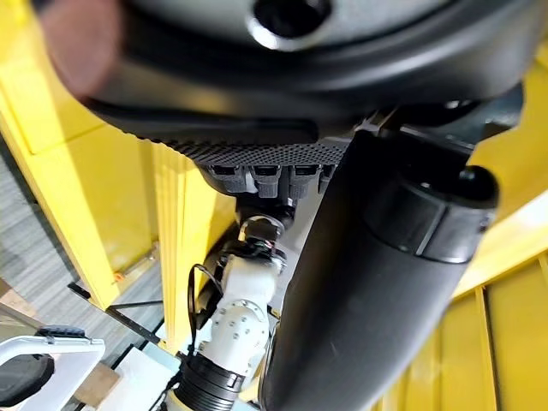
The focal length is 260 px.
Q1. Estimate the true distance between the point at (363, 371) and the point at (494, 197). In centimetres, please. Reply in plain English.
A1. Close to 5.1 cm.

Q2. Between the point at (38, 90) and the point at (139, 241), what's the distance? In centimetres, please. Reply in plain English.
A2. About 64.8 cm, straight-line.

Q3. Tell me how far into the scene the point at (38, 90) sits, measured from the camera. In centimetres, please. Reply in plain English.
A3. I'd say 46.8 cm.

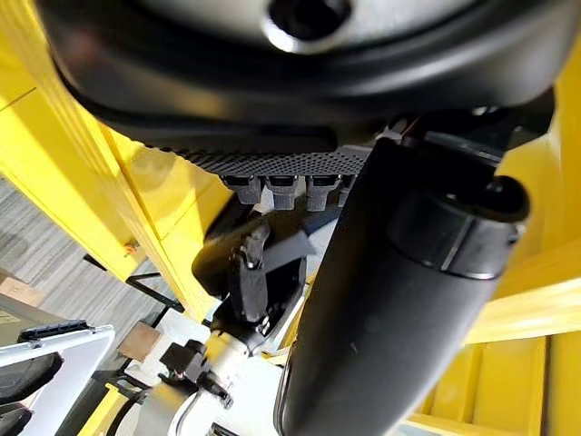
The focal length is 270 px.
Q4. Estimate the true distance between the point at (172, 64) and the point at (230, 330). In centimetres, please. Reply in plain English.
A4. Close to 28.1 cm.

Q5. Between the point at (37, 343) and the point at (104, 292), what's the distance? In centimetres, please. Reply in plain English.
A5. About 109.6 cm, straight-line.

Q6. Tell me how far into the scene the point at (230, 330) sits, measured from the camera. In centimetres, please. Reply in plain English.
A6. I'd say 28.7 cm.

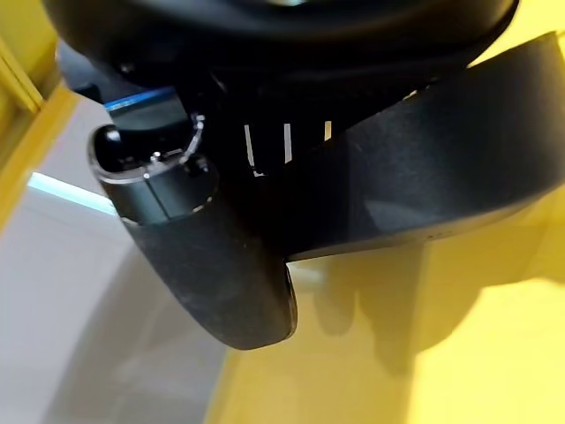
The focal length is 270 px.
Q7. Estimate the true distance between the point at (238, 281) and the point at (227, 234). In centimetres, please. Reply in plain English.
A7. Close to 1.5 cm.

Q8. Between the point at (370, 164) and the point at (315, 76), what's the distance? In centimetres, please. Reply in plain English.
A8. About 2.5 cm, straight-line.

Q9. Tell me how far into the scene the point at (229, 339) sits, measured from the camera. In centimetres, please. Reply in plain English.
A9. I'd say 8.5 cm.

